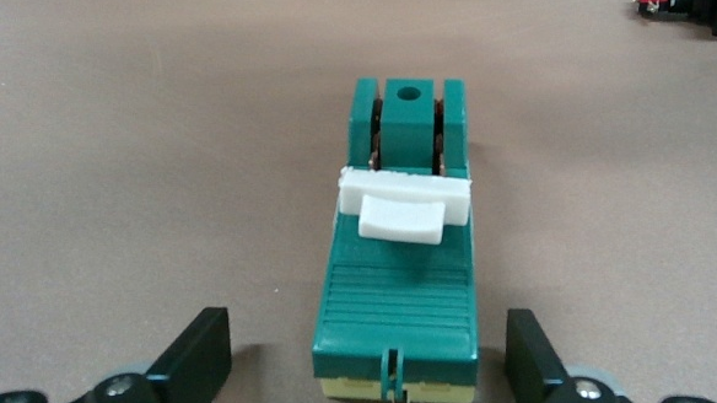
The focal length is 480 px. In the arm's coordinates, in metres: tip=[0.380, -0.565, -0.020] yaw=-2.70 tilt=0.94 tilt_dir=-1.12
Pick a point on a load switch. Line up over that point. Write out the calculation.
Load switch: at (395, 281)
Going straight down, the gripper lands at: (366, 337)
Offset right in the picture ≈ 0.011 m
Offset up in the picture ≈ -0.005 m, ignoring height (the point only appears above the landing spot because of the viewpoint)
Picture right, in the arm's axes = (cos(yaw), sin(yaw)) = (cos(-2.70), sin(-2.70)) = (-0.904, -0.427)
Picture up, in the arm's axes = (-sin(yaw), cos(yaw)) = (0.427, -0.904)
Move = offset right · picture right + offset up · picture up = 0.011 · (-0.904, -0.427) + (-0.005) · (0.427, -0.904) = (-0.012, 0.000) m
Target = tip + move = (0.380, -0.565) + (-0.012, 0.000) = (0.368, -0.565) m
Length of the move = √((-0.012)² + 0.000²) = 0.012 m
Lined up to begin with (within 0.02 m)? 0.012 < 0.02, so yes
